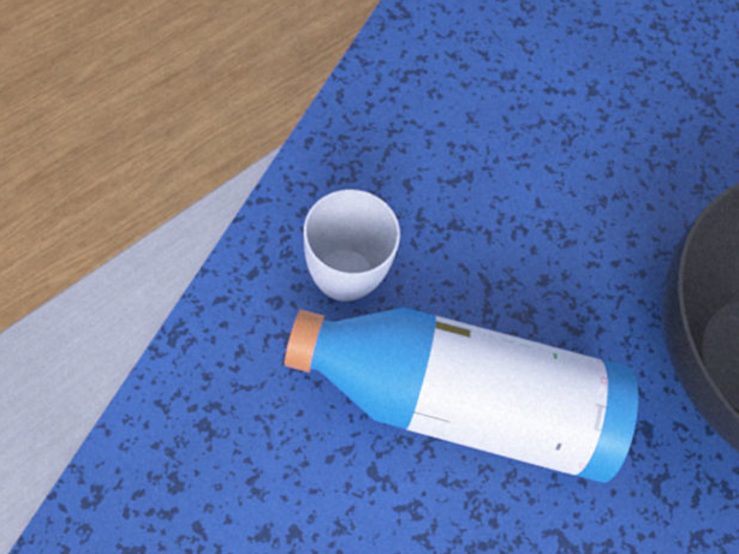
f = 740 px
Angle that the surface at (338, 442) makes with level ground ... 0 degrees
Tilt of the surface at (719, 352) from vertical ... 90 degrees
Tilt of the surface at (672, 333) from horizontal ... 80 degrees
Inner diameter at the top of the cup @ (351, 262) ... 1.9 inches
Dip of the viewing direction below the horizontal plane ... 66 degrees
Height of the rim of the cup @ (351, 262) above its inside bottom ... 2.2 inches
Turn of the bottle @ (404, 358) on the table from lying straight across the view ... 14 degrees
